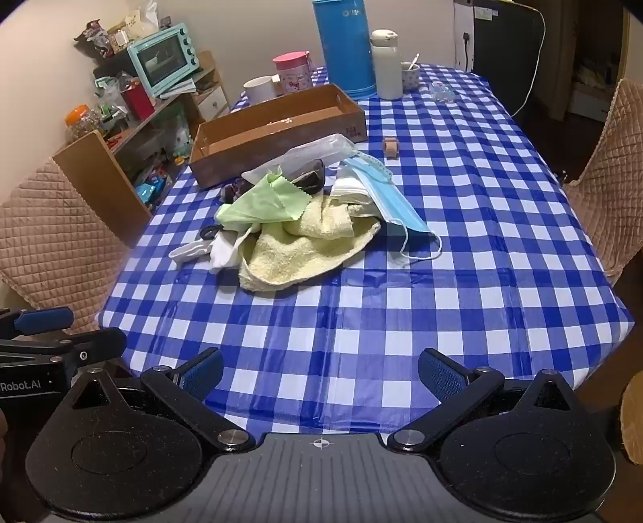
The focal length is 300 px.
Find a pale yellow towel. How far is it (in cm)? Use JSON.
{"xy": [289, 253], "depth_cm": 35.9}
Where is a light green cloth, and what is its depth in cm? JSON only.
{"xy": [273, 200], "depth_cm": 34.2}
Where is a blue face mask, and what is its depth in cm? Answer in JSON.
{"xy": [396, 209], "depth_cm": 36.6}
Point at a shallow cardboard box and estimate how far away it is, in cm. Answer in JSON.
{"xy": [291, 113], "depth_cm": 64.7}
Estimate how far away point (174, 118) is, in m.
1.141
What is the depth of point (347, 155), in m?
0.382
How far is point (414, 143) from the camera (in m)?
0.507
